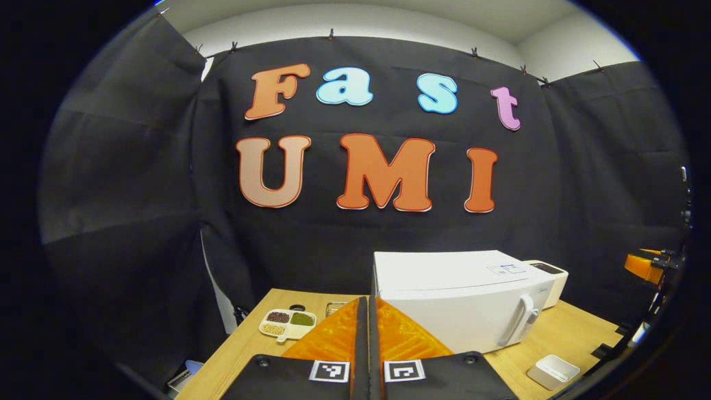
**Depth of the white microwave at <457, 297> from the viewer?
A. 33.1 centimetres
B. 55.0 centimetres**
A.

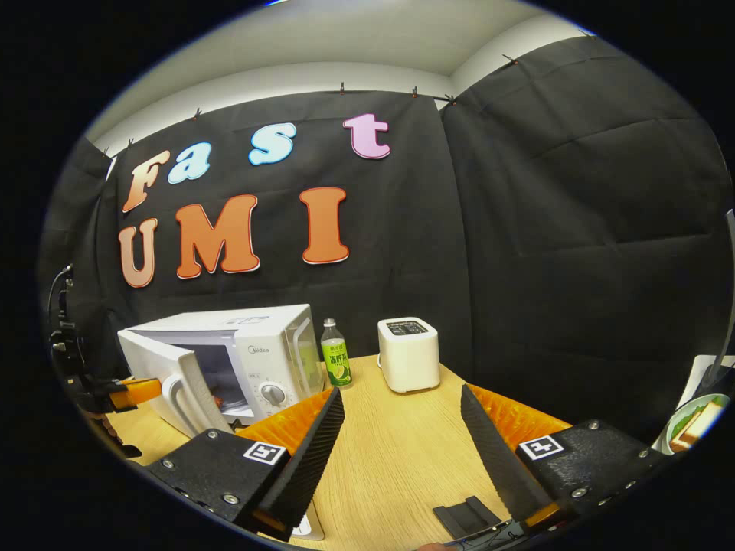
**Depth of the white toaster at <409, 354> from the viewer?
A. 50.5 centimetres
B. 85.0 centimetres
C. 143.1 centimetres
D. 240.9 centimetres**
A.

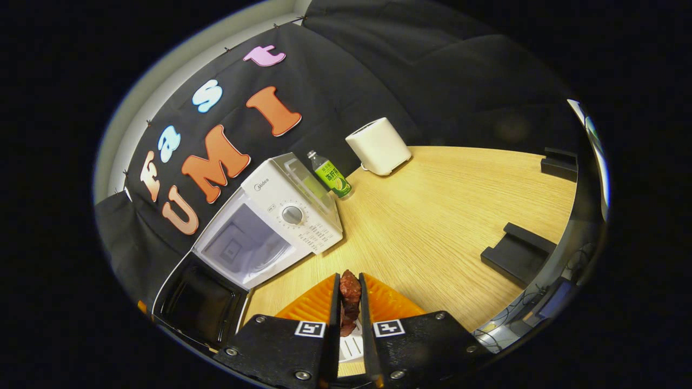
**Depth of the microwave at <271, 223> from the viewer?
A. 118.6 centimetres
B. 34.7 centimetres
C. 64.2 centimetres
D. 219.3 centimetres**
B.

